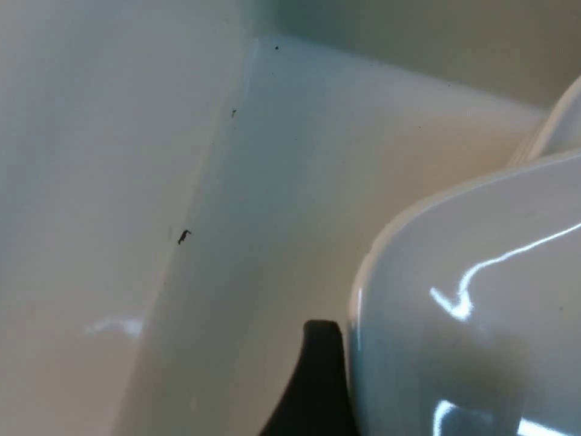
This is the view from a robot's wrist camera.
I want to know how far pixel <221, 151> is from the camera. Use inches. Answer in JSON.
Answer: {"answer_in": 8.0}
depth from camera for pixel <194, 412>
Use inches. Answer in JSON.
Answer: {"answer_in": 6.9}
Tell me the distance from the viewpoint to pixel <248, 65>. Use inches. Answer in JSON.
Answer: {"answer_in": 8.4}
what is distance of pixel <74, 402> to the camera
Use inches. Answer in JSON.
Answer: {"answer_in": 6.7}
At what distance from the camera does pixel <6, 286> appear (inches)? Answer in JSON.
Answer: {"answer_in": 7.1}
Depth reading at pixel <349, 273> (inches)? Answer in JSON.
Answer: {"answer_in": 7.7}
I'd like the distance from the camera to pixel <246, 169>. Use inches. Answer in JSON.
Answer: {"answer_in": 8.0}
